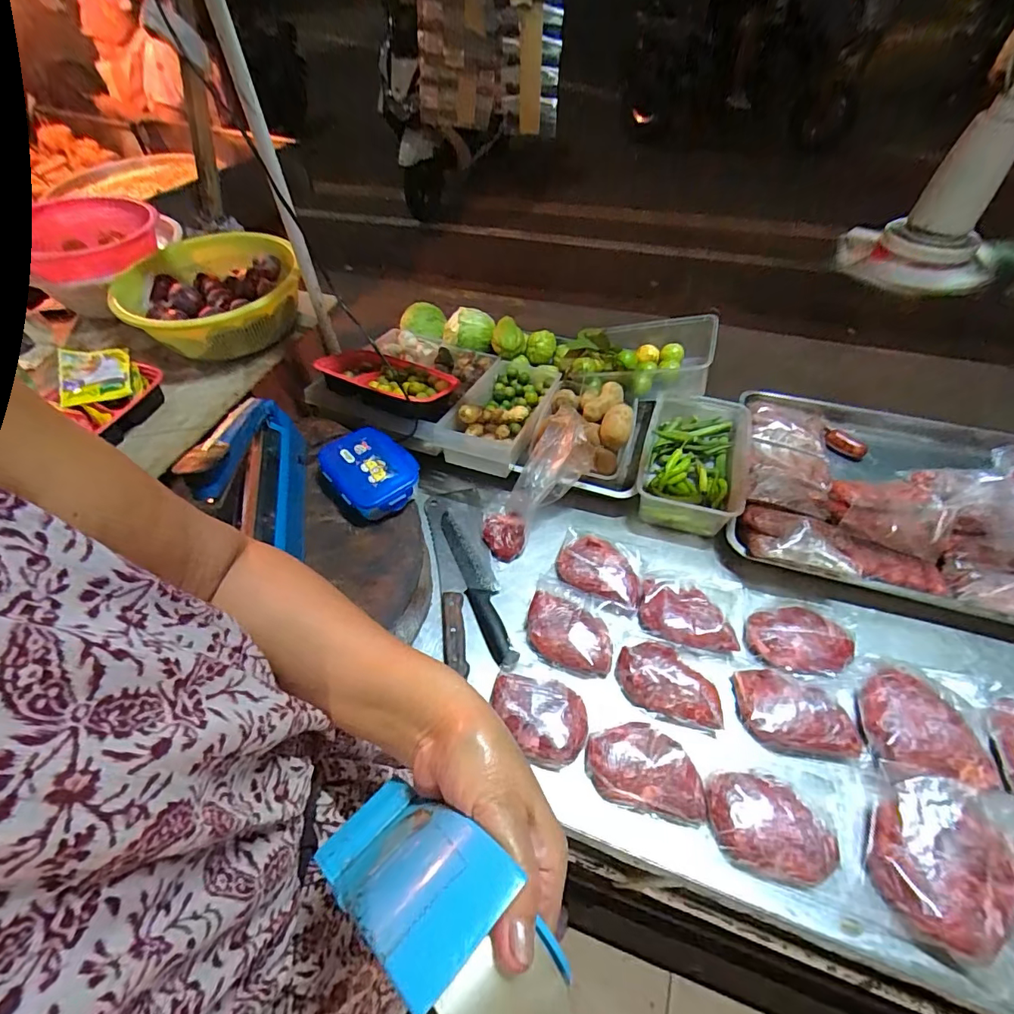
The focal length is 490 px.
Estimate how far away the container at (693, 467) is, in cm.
81.7
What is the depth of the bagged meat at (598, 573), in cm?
72.2
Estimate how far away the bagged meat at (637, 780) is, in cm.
56.6
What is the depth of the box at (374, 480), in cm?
71.3
